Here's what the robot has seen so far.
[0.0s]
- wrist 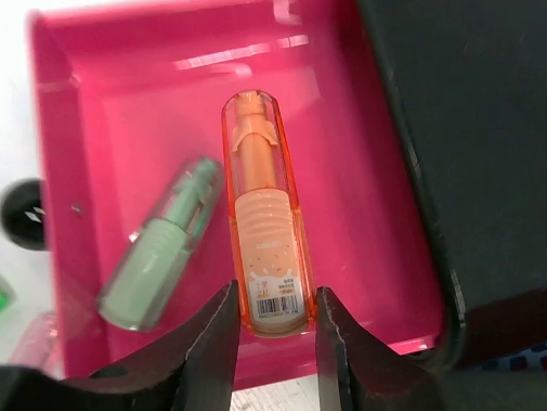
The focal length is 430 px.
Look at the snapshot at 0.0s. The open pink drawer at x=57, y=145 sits 17 cm from the camera.
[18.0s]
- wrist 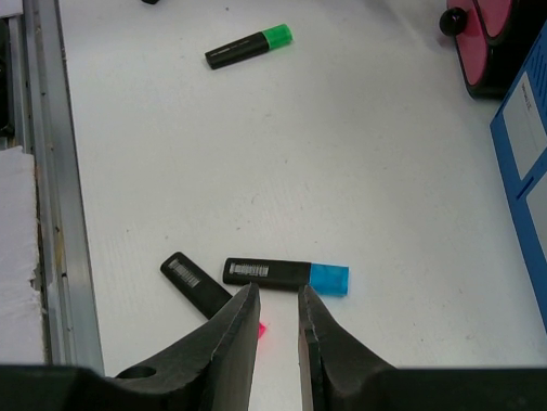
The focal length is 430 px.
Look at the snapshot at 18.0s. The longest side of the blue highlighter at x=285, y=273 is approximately 11 cm.
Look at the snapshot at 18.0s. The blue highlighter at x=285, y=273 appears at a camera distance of 35 cm.
